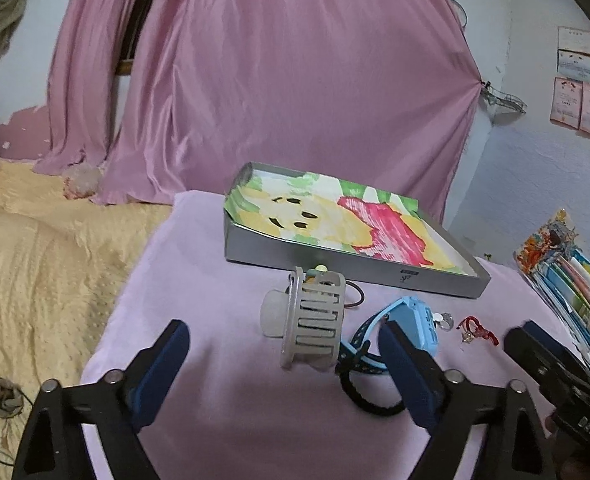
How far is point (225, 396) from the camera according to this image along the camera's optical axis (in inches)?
4.71

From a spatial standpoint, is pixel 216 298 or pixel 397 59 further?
pixel 397 59

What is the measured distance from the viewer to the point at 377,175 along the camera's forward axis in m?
1.09

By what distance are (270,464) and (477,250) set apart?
1485 mm

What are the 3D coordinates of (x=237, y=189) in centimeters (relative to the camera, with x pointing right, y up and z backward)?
(-7.4, 6.6, -32.4)

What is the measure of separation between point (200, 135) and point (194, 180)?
0.605 feet

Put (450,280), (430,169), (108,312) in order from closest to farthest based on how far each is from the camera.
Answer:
(450,280) < (108,312) < (430,169)

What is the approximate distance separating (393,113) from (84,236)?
124.9cm

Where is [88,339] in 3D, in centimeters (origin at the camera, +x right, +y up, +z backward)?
(-34.8, -16.4, -30.4)

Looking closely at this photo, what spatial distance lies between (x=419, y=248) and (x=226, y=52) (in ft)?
3.07

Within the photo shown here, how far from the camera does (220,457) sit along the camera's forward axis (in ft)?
0.29

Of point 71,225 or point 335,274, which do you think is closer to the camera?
point 335,274

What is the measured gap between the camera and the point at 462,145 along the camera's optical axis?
1.06m

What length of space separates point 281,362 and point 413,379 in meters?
0.09

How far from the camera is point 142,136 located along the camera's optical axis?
0.79 meters

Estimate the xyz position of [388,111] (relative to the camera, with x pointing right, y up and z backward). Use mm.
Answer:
(414, 565, -973)

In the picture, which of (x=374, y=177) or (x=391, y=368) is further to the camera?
(x=374, y=177)

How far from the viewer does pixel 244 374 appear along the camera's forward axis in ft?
0.45

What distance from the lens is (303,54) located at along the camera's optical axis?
2.722 ft

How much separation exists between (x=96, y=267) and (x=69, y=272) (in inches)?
2.98

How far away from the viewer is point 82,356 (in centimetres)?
27.6

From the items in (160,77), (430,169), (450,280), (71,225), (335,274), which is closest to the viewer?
(335,274)

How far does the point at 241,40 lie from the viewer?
0.75 metres
